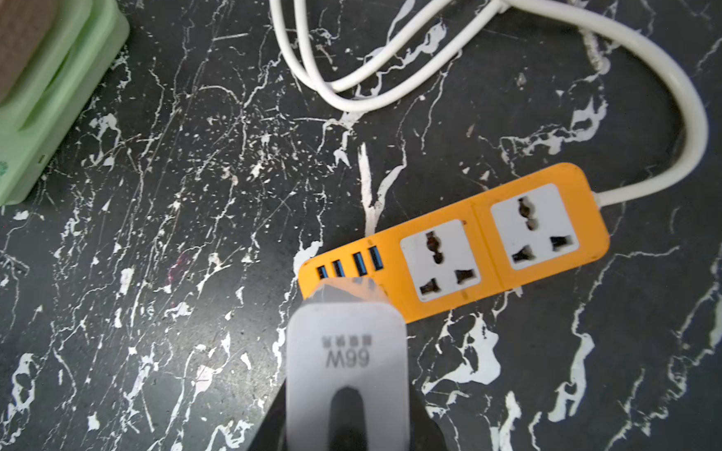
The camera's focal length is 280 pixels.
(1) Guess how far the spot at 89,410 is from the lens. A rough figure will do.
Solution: 20 cm.
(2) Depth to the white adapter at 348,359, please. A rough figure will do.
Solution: 7 cm.
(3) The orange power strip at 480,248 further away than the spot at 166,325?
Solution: No.
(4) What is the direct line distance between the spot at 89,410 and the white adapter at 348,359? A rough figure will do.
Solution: 27 cm.
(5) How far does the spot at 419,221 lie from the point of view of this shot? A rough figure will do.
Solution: 15 cm.
